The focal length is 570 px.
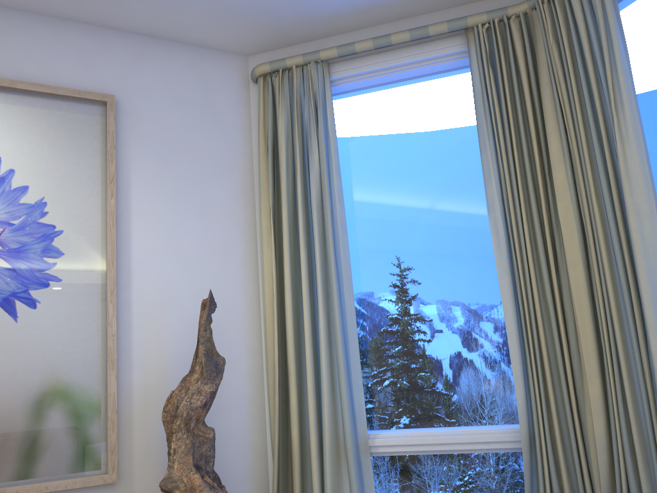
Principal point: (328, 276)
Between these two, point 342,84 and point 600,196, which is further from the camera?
point 342,84

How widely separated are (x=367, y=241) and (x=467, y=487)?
102 cm

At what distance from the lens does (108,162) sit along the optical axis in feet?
7.15

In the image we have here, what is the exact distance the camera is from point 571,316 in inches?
78.6

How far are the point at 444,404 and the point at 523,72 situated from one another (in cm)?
130

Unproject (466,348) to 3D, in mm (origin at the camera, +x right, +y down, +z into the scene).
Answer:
(534, 278, 2196)

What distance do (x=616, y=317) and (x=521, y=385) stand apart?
387mm

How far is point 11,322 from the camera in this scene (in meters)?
1.95

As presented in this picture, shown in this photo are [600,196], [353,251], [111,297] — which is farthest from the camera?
[353,251]

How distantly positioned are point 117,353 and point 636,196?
1.85 meters

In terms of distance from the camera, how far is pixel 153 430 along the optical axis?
6.90 ft

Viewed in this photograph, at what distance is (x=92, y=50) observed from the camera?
226cm

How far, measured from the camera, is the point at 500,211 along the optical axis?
2117 mm

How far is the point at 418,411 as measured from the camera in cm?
221

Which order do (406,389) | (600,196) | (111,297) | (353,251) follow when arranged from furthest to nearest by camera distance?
(353,251)
(406,389)
(111,297)
(600,196)

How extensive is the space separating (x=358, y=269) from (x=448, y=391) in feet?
1.99

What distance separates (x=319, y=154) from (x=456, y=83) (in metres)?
0.64

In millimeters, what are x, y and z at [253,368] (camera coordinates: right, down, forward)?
(-305, 372, 2322)

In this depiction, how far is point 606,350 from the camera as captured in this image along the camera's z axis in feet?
6.10

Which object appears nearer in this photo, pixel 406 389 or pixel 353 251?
pixel 406 389

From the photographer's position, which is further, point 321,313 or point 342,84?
point 342,84

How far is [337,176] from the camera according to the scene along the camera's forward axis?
234cm

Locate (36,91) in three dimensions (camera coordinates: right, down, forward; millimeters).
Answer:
(-1087, -690, 2114)
